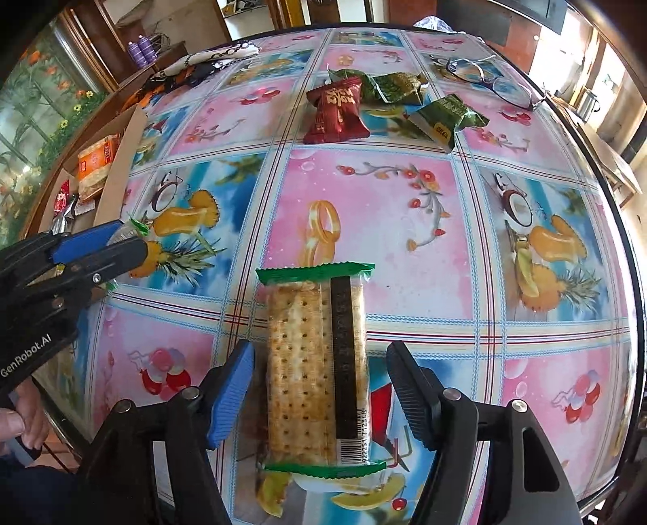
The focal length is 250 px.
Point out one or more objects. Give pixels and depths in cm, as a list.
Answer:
- worktop (384, 194): 15.6 cm
- cracker pack (318, 364): 10.7 cm

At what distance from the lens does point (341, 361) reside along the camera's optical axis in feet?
0.35

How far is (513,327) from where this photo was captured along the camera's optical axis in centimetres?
11.4

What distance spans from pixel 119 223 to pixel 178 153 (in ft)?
0.42

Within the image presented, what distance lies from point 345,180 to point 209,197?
10.7cm

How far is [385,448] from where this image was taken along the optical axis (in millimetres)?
105

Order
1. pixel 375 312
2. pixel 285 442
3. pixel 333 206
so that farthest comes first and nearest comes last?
pixel 333 206
pixel 375 312
pixel 285 442

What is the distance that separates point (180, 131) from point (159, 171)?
72 millimetres

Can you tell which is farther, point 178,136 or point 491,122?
point 178,136

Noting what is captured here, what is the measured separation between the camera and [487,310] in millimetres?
121

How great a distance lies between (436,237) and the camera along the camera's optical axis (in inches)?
5.53

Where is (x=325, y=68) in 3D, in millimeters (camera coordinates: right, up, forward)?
(8, 271, 235)

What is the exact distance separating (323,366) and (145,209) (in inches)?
8.44

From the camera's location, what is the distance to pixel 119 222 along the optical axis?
12.5 centimetres

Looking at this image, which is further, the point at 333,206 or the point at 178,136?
the point at 178,136

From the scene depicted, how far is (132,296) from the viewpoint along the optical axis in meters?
0.16

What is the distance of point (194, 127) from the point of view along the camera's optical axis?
22.5 centimetres

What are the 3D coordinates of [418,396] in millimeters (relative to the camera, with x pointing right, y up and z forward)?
(34, -41, 74)
